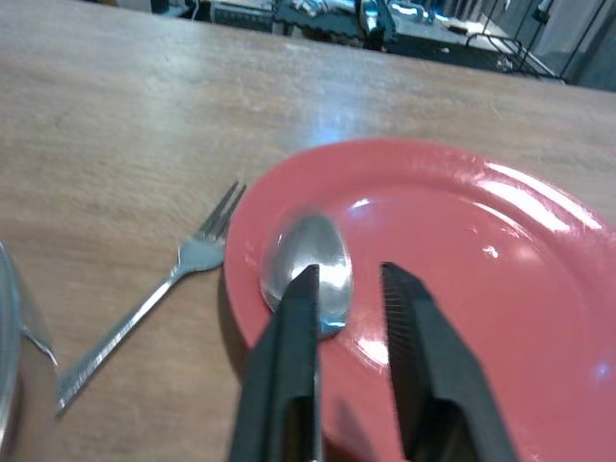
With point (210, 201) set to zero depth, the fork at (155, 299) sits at -4.7 cm.
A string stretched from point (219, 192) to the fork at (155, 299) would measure 7.6 cm.
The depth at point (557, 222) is 22.8 cm.
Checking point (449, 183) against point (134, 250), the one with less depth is point (134, 250).
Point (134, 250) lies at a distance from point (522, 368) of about 18.0 cm.
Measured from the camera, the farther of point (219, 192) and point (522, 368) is point (219, 192).
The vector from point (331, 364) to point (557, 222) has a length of 16.9 cm.
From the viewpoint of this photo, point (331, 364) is 14.5 cm away.
